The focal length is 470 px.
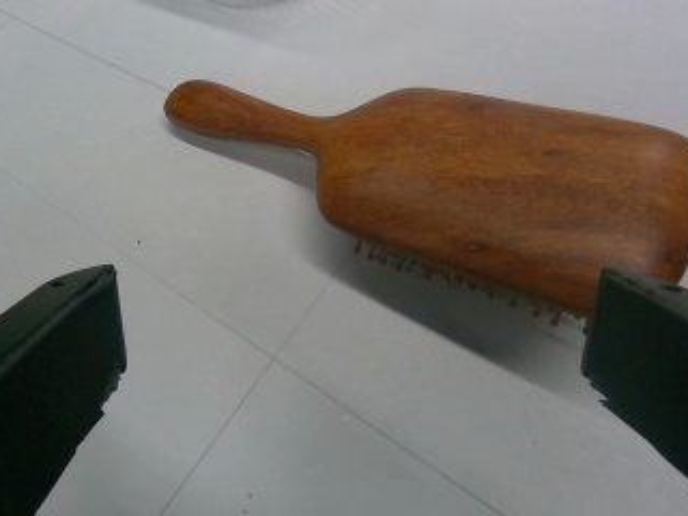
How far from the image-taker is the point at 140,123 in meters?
0.26

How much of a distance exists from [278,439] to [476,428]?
0.07 metres

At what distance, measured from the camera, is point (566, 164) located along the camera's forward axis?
0.17 metres

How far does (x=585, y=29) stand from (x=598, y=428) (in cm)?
21.7

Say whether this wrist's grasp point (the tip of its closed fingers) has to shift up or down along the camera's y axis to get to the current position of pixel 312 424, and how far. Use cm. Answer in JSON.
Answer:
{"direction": "down", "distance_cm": 5.8}

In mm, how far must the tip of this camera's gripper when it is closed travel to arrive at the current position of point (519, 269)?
72

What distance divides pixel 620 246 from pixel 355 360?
0.10 meters

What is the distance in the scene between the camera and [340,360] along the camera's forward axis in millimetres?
192

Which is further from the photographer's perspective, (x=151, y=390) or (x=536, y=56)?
(x=536, y=56)

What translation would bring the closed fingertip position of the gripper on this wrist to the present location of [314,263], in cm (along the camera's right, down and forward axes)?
(-1.4, -0.4, 10.0)

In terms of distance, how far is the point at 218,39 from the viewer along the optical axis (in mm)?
286

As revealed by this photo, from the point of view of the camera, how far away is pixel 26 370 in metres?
0.06

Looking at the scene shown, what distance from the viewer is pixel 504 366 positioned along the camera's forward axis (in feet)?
0.62

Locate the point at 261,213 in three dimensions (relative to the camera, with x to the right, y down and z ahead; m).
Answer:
(-0.041, -0.021, 0.226)

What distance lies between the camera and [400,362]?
0.625ft

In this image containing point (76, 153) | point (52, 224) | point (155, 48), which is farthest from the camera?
point (155, 48)

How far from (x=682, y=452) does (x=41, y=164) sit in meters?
0.29

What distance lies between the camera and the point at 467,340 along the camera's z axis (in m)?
0.19

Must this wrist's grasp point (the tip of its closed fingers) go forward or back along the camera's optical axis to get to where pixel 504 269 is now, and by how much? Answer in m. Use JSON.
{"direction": "forward", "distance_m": 0.046}

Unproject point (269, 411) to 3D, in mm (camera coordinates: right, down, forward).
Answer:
(-30, 61, 184)

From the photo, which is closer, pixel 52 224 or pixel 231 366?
pixel 231 366

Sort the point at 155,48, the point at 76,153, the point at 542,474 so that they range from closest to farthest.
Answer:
the point at 542,474 < the point at 76,153 < the point at 155,48

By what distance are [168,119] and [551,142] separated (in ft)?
0.61

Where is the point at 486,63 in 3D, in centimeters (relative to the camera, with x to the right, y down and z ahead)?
(7.8, -10.7, 26.4)

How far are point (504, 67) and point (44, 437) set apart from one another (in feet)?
0.88

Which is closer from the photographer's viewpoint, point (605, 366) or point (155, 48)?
point (605, 366)

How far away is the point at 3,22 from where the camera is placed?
309mm
